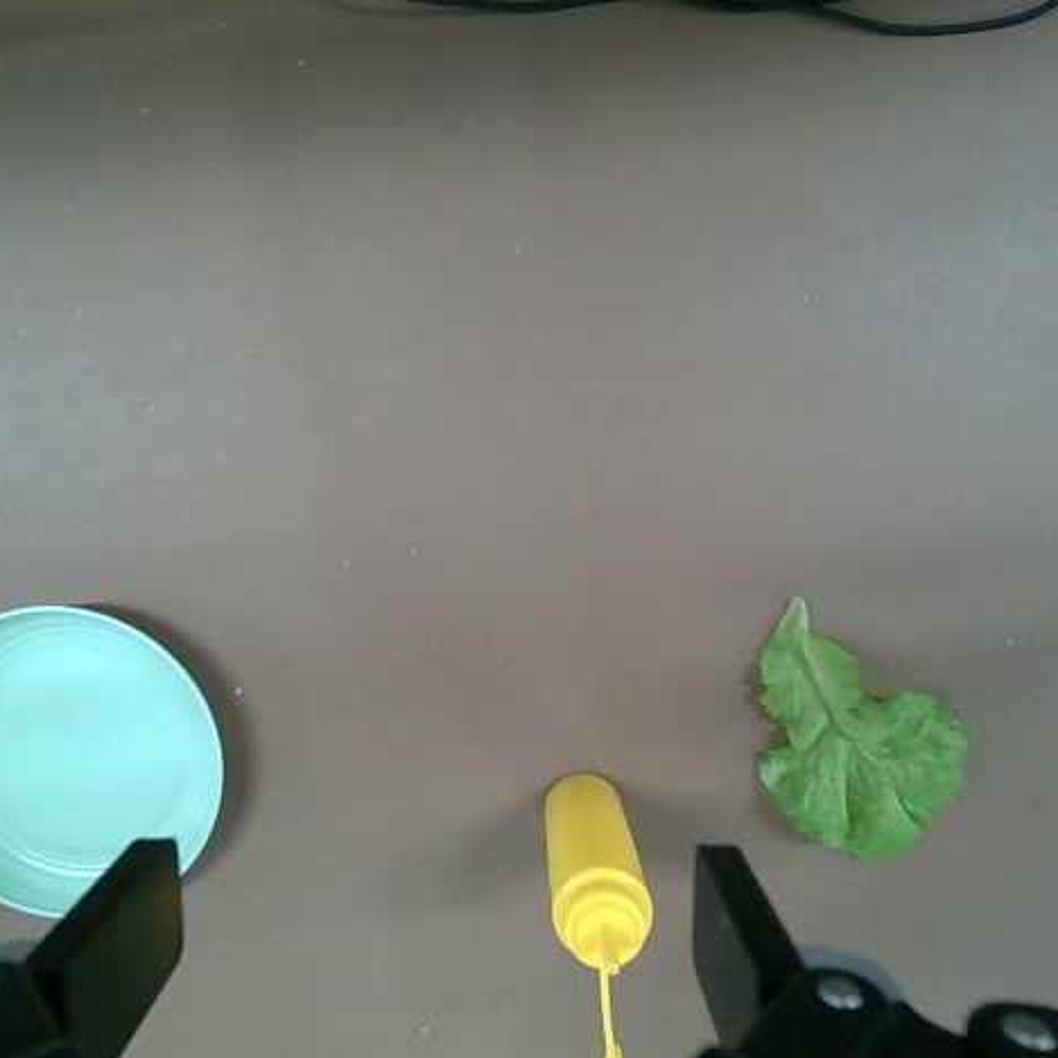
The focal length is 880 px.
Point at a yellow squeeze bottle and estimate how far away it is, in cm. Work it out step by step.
Location: (595, 876)
Endpoints: (559, 935), (652, 907)
Span in pixels = √((652 - 559)² + (935 - 907)²) = 97 px
Actual span ≈ 4.6 cm
Distance = focal length · actual span / span in pixels = 880 · 4.6 / 97 = 41.7 cm
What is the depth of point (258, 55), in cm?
50.4
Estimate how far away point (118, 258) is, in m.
0.518
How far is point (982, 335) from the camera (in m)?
0.513
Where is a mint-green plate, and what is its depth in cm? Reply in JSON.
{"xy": [62, 744], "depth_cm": 54.7}
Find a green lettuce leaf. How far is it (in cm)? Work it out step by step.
Location: (866, 769)
Endpoints: (764, 687), (934, 814)
Span in pixels = √((934 - 764)² + (814 - 687)²) = 212 px
Actual span ≈ 13.6 cm
Distance = focal length · actual span / span in pixels = 880 · 13.6 / 212 = 56.5 cm
